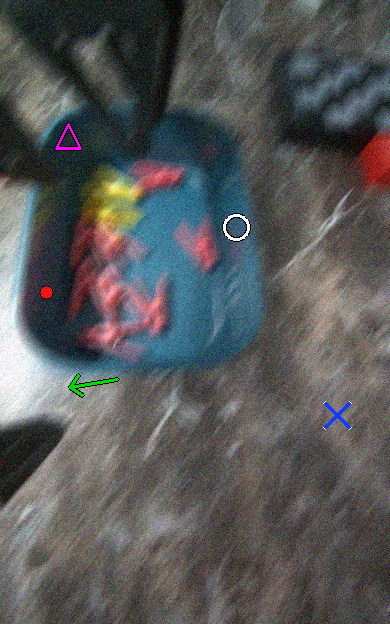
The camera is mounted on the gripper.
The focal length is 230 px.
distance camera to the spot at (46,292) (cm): 19.0
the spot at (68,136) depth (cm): 21.5
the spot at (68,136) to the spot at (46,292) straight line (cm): 15.5
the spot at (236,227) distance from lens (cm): 20.8
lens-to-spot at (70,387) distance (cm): 21.0
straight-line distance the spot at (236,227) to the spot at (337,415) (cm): 19.5
